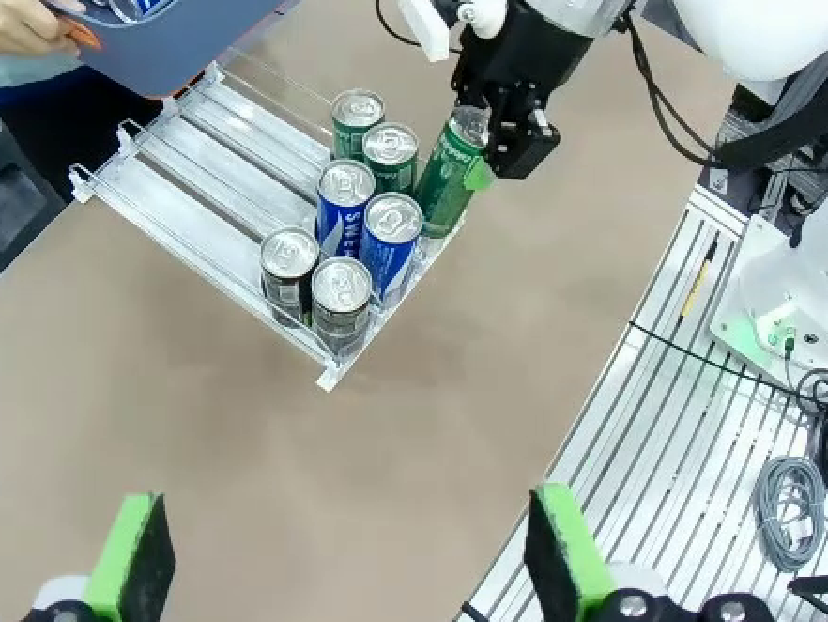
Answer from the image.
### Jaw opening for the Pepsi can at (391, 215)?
1.8 in.

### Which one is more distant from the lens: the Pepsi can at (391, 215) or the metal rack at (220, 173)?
The metal rack.

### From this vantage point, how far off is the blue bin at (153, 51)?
21.8 in.

